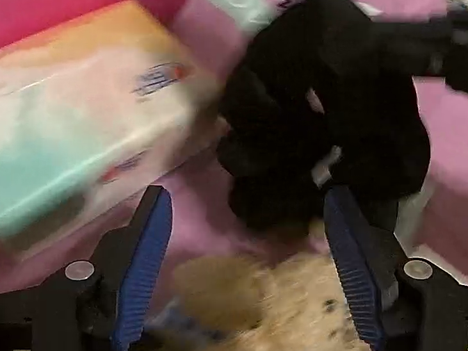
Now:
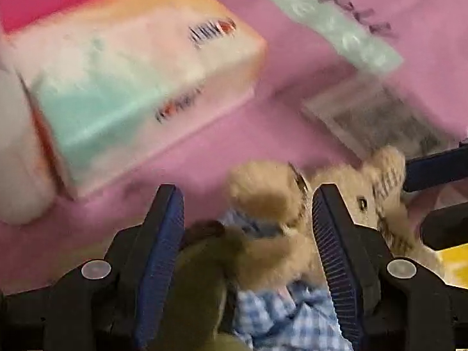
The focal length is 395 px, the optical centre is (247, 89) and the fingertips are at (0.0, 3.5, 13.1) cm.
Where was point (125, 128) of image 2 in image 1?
[57, 201]
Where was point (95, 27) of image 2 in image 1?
[32, 73]
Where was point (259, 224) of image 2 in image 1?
[206, 330]
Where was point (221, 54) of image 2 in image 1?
[170, 107]
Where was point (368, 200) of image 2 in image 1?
[336, 299]
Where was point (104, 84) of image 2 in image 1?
[36, 148]
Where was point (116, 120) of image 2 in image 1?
[48, 193]
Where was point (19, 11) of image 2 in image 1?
out of view
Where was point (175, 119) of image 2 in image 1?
[116, 182]
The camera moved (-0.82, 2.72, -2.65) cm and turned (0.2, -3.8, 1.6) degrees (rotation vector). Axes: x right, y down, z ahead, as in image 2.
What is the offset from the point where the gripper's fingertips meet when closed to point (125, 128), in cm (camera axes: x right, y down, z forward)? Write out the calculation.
Match in image 1: (57, 201)
Lens distortion: too large to triangulate
Estimated depth ≈ 16.7 cm
Right of the camera ≈ -5.4 cm
Down from the camera ≈ 1.7 cm
Offset = (right, down, depth) − fingertips = (-5.4, 1.7, 16.7) − (0.0, 3.5, 13.1) = (-5.4, -1.8, 3.6) cm
Between the fingers? no
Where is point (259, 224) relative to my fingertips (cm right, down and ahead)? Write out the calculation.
Match in image 1: (206, 330)
Lens distortion: too large to triangulate
Estimated depth ≈ 13.1 cm
Right of the camera ≈ 0.4 cm
Down from the camera ≈ 4.7 cm
Offset = (right, down, depth) − fingertips = (0.4, 4.7, 13.1) − (0.0, 3.5, 13.1) = (0.4, 1.2, 0.0) cm
Between the fingers? maybe
